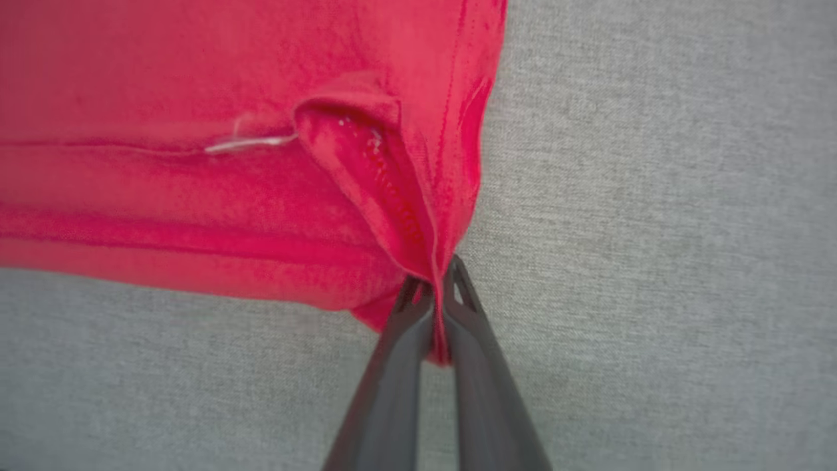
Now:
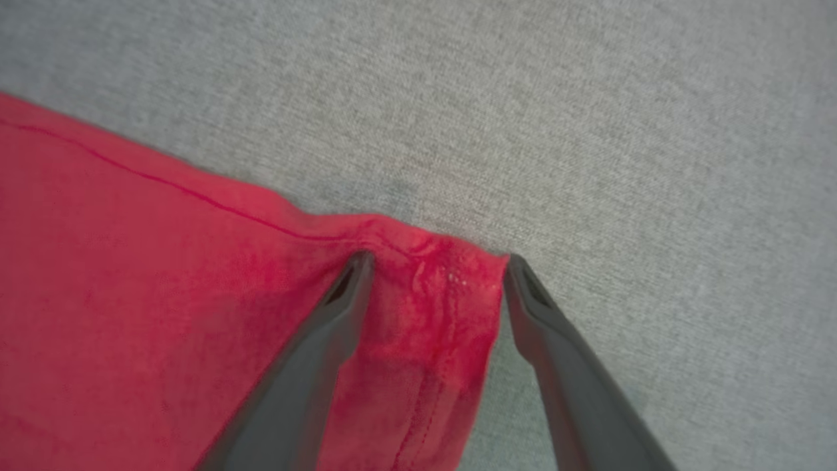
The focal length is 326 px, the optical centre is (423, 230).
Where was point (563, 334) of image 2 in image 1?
on the gripper
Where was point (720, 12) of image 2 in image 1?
out of view
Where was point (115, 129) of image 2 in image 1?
out of view
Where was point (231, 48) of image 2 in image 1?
out of view
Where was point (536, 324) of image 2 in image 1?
on the gripper
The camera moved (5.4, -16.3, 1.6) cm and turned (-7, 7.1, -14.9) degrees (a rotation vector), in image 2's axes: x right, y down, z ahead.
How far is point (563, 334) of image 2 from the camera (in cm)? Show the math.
Match in image 1: it moves with the camera, so can't triangulate
Estimated depth ≈ 7.3 cm
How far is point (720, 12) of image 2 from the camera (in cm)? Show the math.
Match in image 1: out of view, so can't triangulate
Estimated depth ≈ 11.6 cm
